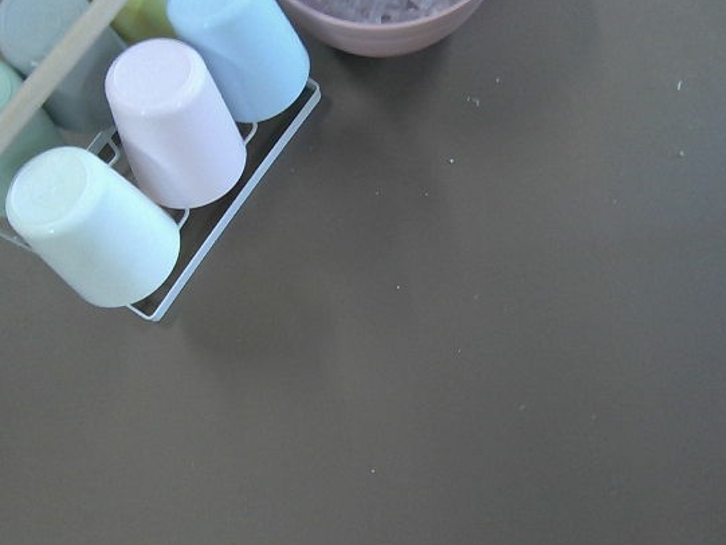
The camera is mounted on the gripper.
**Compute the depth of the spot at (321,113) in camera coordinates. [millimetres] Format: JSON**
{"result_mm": 517}

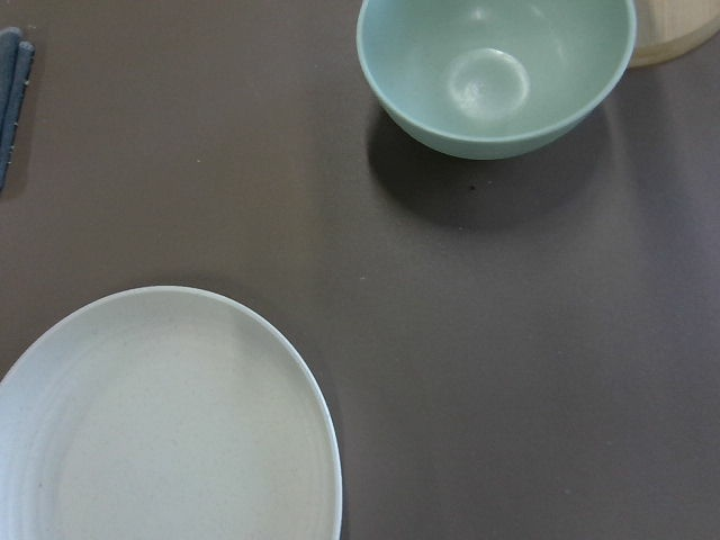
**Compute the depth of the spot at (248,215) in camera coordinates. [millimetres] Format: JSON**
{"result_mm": 312}

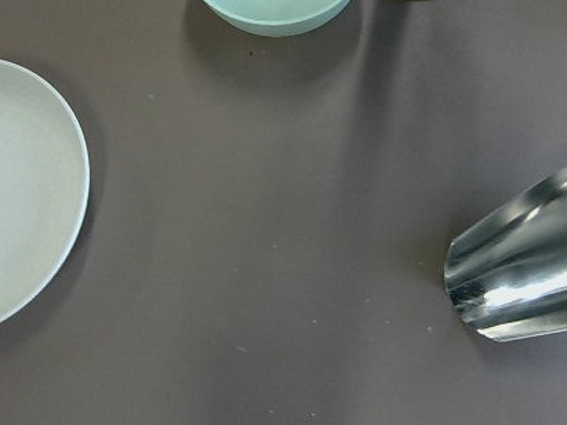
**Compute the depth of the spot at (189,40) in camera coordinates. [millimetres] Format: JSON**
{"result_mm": 484}

